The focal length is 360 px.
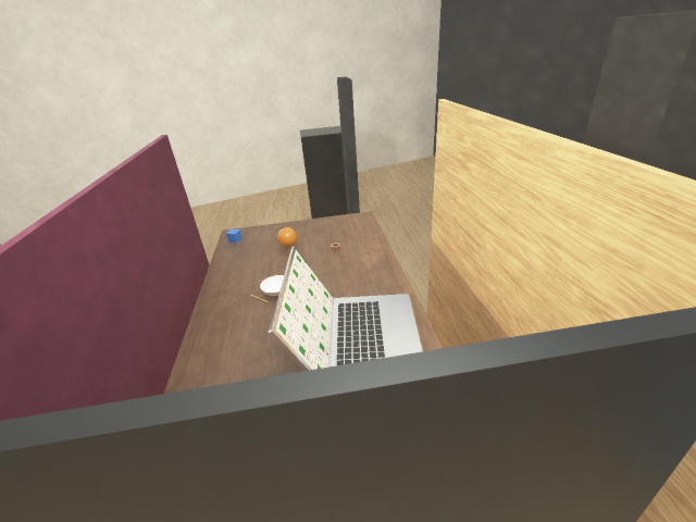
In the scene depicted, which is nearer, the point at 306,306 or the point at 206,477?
the point at 206,477

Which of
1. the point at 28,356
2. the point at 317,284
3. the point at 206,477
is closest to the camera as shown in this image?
the point at 206,477

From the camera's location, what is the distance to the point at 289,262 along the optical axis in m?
0.86

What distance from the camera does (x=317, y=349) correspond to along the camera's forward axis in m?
0.78

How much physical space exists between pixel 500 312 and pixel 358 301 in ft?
1.54

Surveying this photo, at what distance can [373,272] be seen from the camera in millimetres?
1143

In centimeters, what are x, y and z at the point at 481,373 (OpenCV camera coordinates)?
(7.6, 6.4, 20.3)

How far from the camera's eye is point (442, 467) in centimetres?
24.8

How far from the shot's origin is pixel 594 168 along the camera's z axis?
0.68m

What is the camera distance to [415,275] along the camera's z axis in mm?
2611

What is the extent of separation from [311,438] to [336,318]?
0.74 meters

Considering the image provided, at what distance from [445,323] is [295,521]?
4.857ft

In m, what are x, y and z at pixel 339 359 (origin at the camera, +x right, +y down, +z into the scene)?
(-0.019, 0.226, 0.821)

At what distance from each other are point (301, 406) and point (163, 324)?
1.01 metres

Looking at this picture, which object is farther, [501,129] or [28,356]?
[501,129]

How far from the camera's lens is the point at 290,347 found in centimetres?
69.2

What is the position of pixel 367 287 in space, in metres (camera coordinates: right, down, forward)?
(0.057, 0.080, 1.075)

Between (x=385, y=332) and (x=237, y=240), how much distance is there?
77.0cm

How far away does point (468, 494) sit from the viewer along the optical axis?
274mm

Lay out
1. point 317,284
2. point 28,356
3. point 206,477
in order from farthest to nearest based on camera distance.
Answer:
point 317,284 > point 28,356 > point 206,477

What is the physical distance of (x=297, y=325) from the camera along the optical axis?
2.472ft

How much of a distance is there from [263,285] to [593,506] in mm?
915
